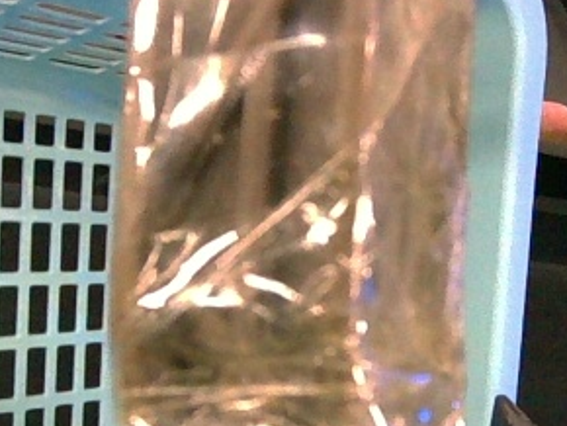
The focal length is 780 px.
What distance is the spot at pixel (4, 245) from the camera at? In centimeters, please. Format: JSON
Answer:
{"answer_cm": 33.9}
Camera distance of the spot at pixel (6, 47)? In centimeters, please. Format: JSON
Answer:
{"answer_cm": 28.6}
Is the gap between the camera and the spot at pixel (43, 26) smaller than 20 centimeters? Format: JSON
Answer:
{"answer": false}
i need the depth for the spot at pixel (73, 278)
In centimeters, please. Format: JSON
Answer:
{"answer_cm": 35.2}
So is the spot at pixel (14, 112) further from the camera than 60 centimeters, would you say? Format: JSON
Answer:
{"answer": false}
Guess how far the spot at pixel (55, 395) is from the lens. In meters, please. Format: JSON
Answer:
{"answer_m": 0.350}
